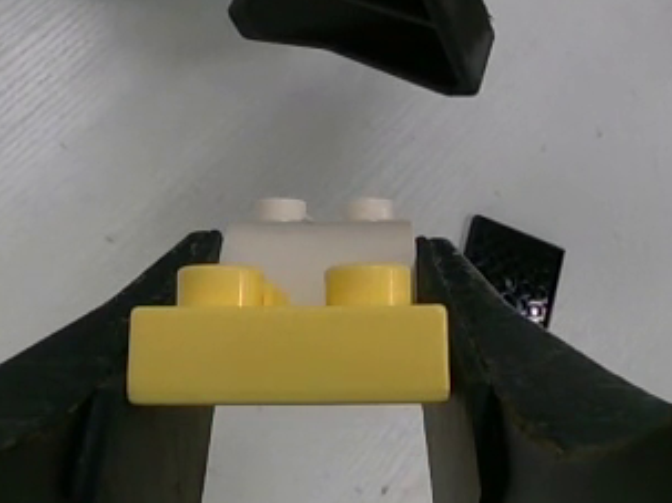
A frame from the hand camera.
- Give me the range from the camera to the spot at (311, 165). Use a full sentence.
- The camera is separated from the spot at (311, 165) by 36.5 cm.
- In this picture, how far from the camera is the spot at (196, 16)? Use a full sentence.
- Measured from the camera, the spot at (196, 16) is 35.4 cm away.
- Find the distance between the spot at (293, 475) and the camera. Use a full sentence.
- The spot at (293, 475) has a depth from the camera of 34.7 cm.
